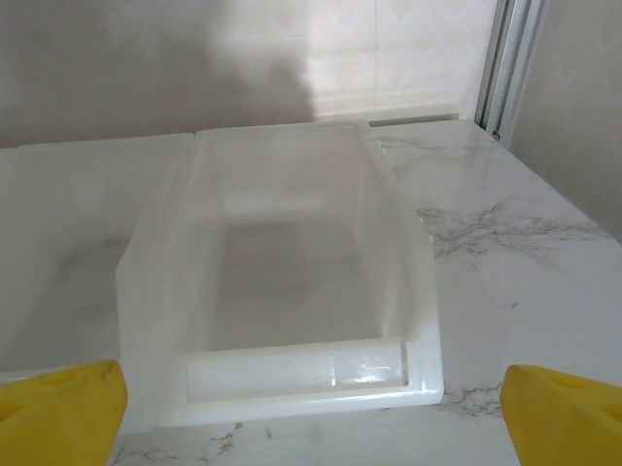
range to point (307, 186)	27.6 cm
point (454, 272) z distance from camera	25.7 cm
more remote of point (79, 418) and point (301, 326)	point (301, 326)
